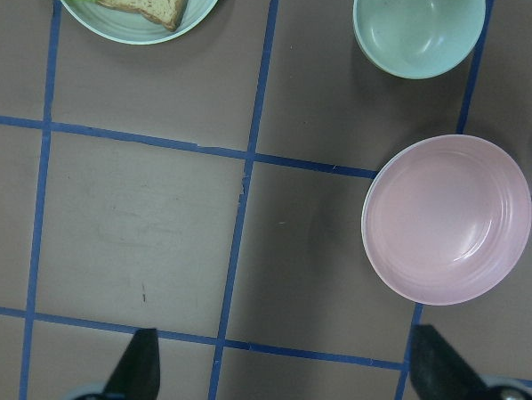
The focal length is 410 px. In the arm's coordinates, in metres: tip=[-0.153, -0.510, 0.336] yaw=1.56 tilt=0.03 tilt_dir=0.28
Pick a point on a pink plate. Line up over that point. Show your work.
Pink plate: pixel (447, 217)
Going straight down, the gripper lands at: (257, 197)
Gap right in the picture ≈ 0.230 m
Gap up in the picture ≈ -0.027 m
Picture right, in the arm's axes = (cos(yaw), sin(yaw)) = (cos(1.56), sin(1.56)) = (0.011, 1.000)
Picture up, in the arm's axes = (-sin(yaw), cos(yaw)) = (-1.000, 0.011)
Move = gap right * picture right + gap up * picture up = 0.230 * (0.011, 1.000) + (-0.027) * (-1.000, 0.011) = (0.030, 0.230) m
Target = tip + move = (-0.153, -0.510) + (0.030, 0.230) = (-0.123, -0.280) m
Distance to move = sqrt(0.030^2 + 0.230^2) = 0.232 m
Lined up already (within 0.02 m)? 0.232 >= 0.02, so no
